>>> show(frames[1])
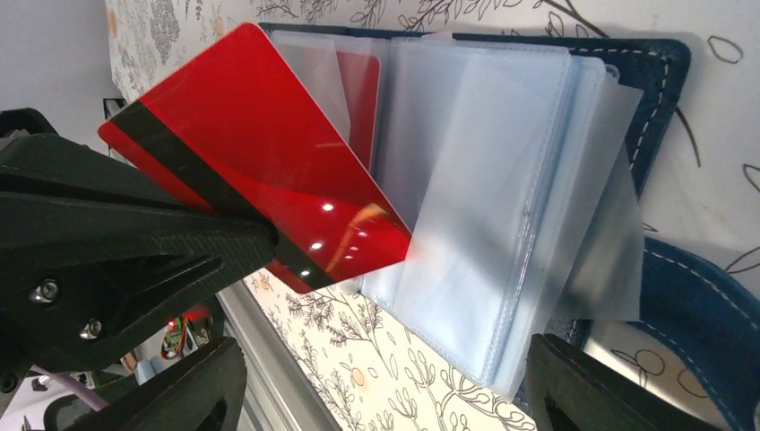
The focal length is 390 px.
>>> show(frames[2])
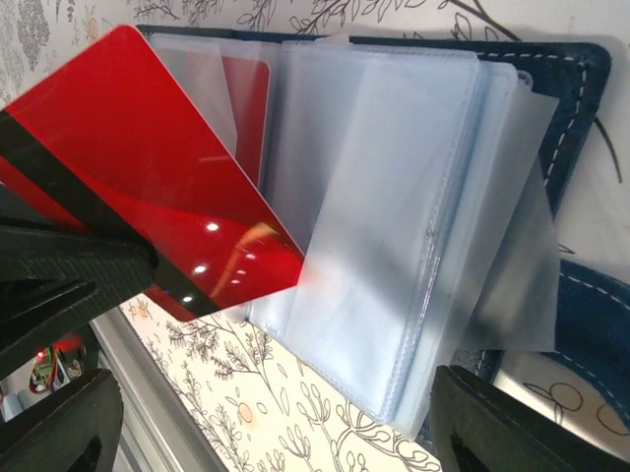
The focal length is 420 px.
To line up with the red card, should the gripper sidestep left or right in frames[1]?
Left
